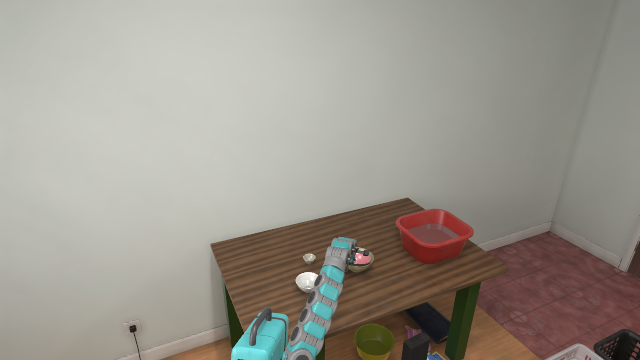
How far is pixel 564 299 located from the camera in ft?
9.691

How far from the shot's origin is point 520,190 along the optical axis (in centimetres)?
339.0

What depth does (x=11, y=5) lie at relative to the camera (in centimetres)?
152.2

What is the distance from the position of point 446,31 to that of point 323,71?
2.789ft

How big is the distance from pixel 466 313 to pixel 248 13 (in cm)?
198.2

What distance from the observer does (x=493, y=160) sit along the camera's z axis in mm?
3087

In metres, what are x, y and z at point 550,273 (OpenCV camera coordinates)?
(1.864, 0.756, 3.229)

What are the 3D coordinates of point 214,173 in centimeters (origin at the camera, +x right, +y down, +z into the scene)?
(-56.6, -3.5, 214.0)

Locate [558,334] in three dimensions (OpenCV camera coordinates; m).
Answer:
(1.582, 1.025, 2.648)

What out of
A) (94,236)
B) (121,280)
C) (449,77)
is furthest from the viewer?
(449,77)

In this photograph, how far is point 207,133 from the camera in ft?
6.692

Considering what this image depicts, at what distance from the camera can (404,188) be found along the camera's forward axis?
279.2 centimetres

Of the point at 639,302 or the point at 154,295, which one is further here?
the point at 639,302

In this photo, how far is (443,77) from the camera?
2559mm

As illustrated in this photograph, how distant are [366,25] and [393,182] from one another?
3.435 feet

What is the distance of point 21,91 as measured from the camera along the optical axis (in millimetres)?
1639

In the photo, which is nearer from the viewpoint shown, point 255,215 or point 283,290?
point 283,290

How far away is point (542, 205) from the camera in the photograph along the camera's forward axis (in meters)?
3.624

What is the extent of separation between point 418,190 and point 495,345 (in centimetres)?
111.3

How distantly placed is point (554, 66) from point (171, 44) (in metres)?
2.693

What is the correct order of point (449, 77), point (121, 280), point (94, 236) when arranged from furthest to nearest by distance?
point (449, 77), point (121, 280), point (94, 236)

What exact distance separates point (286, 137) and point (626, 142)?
8.842 ft

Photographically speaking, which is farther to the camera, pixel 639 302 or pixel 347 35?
pixel 639 302
